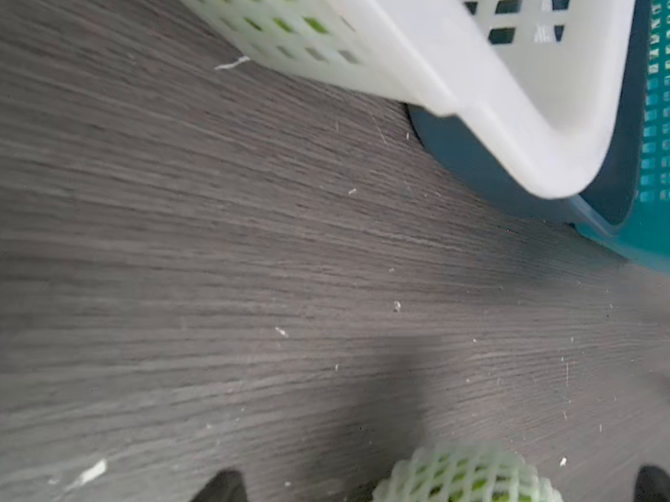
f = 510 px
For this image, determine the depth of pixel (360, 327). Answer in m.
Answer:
0.209 m
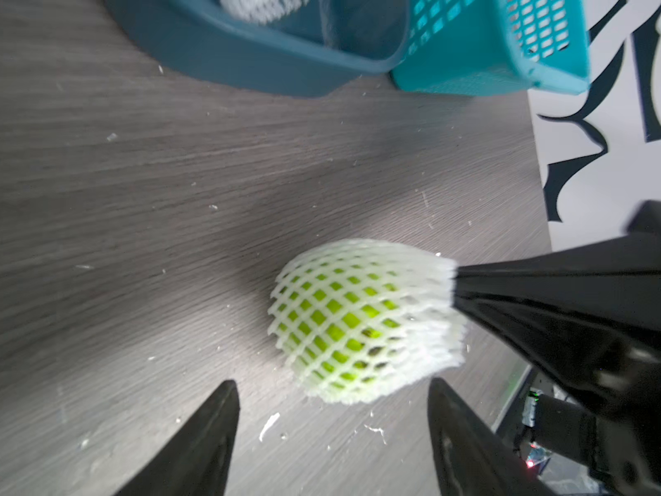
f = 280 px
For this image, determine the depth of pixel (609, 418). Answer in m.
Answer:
0.116 m
